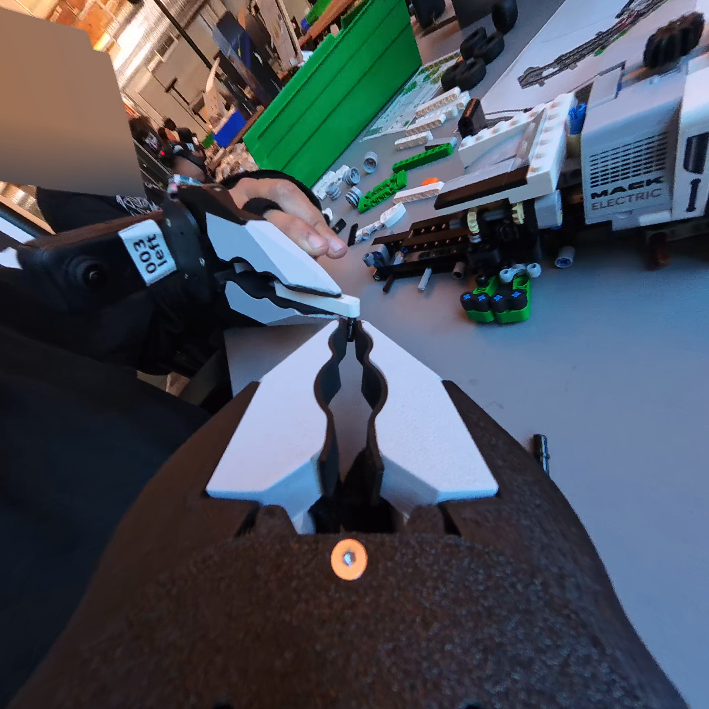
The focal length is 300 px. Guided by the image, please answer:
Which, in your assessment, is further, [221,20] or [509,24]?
[221,20]

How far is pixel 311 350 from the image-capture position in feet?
0.358

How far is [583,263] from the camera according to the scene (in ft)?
0.490

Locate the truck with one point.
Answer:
(575, 173)

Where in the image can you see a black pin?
(350, 331)

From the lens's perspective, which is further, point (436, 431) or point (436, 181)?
point (436, 181)

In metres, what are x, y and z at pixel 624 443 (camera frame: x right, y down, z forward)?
(0.097, 0.032, 0.107)

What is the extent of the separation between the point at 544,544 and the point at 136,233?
0.860 feet

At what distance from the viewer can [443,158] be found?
28.3cm

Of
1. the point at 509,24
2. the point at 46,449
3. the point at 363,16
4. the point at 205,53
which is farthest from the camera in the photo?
the point at 205,53

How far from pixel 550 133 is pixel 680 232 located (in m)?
0.070

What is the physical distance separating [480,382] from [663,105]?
4.44 inches

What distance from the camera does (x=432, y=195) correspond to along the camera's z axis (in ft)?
0.854

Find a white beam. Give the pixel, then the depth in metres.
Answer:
[337, 303], 0.151 metres

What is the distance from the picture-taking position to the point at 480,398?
0.484 feet

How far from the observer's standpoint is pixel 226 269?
8.41 inches

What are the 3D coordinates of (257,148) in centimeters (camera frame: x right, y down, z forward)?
(-19.0, -40.5, 58.5)

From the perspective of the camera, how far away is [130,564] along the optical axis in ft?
0.173

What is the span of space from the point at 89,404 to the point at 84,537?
0.108 m

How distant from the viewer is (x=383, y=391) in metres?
0.092
